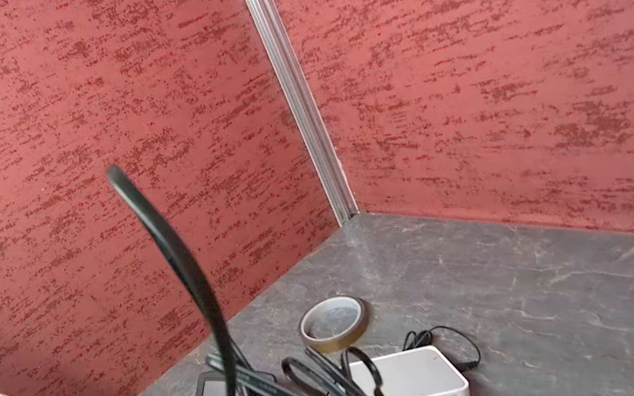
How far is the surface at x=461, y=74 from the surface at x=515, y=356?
Around 33.6 cm, point to point.
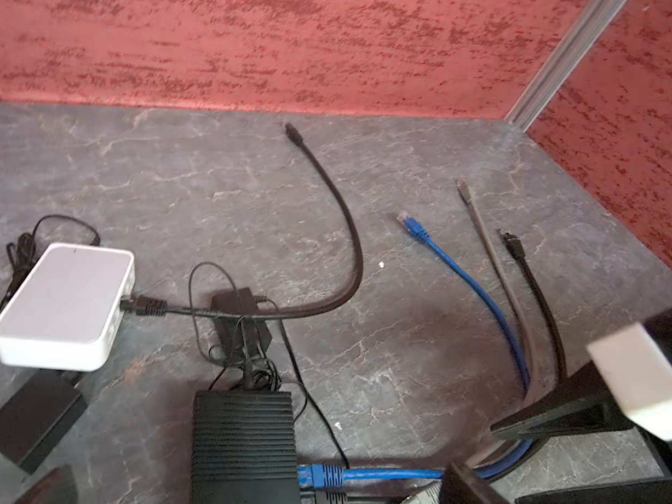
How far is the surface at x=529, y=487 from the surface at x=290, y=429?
Around 20.8 cm, point to point.
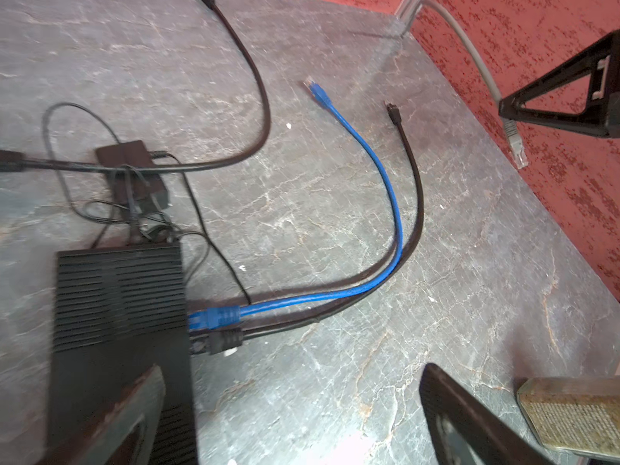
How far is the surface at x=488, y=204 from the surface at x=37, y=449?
Around 54.7 cm, point to point.
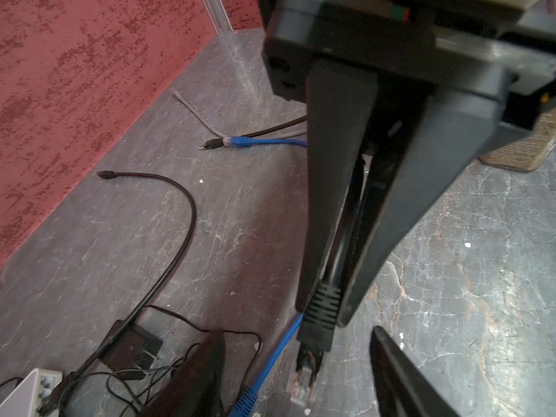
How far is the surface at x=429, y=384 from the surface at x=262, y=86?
Around 48.8 cm, point to point.
